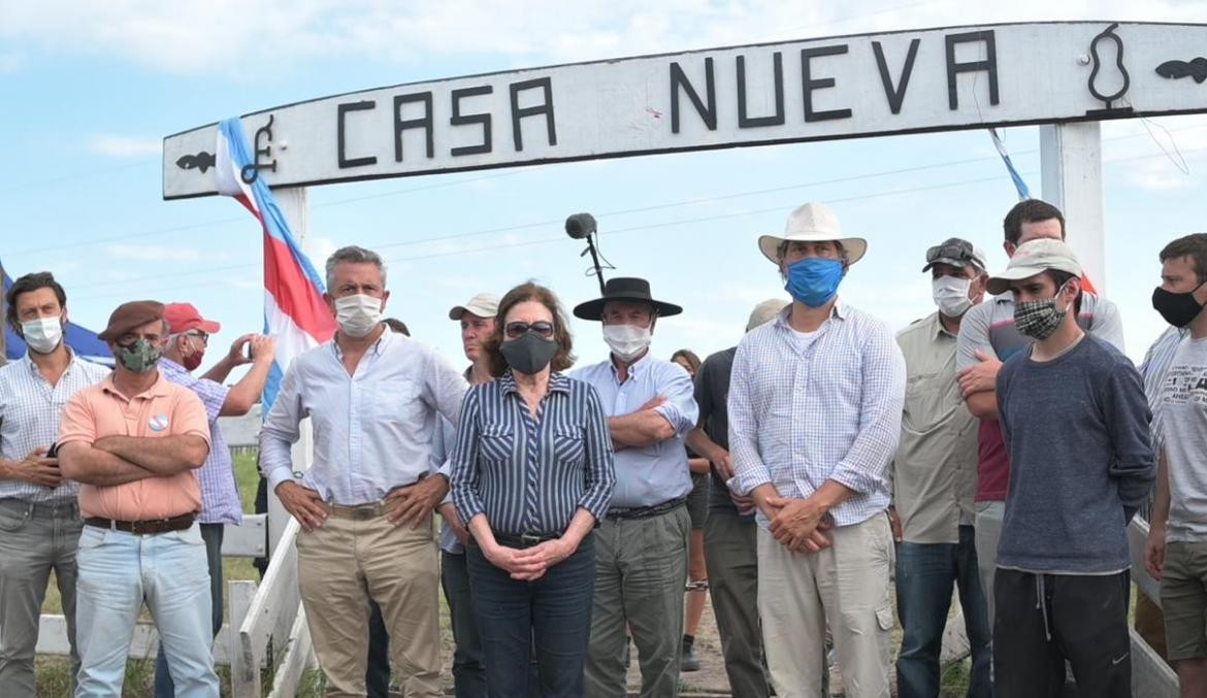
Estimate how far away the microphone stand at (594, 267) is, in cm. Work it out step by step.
Opposite edges: (588, 233), (601, 295)
True size ≈ 31.2 cm
Apparent size = √((601 - 588)² + (295 - 233)²) = 63 px
Focal length ≈ 1210 px
Distance = focal length × true size / apparent size = 1210 × 31.2 / 63 = 599.2 cm
